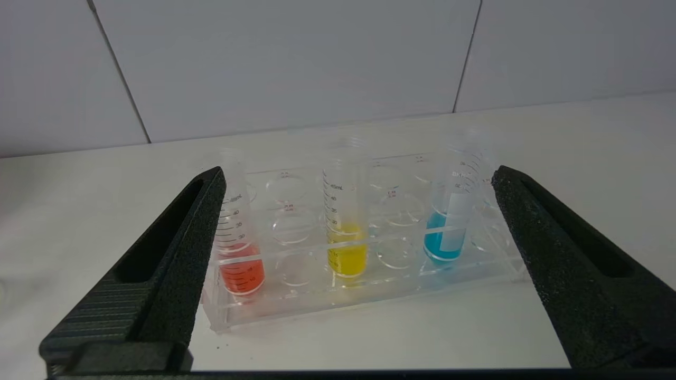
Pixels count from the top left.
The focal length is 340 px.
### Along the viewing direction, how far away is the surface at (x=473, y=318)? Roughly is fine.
That's 262 mm.

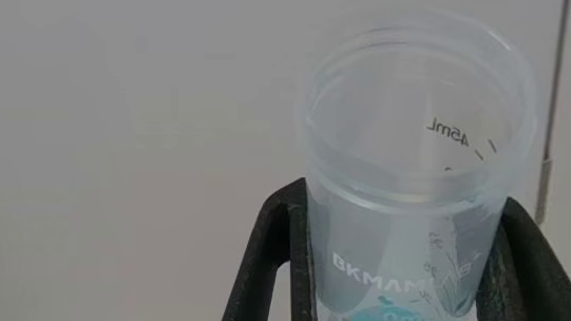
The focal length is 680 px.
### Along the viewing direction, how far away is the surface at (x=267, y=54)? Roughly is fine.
That's 346 mm.

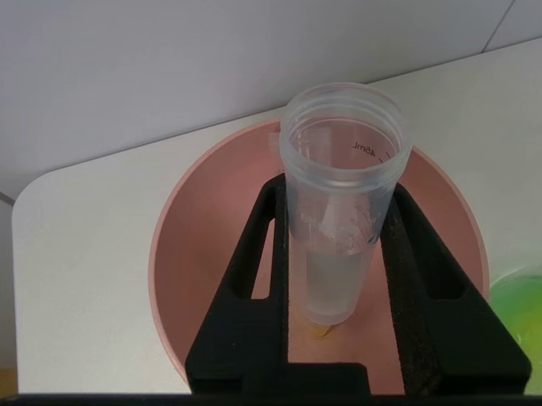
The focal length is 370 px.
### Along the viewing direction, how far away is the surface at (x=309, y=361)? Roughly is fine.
That's 226 mm.

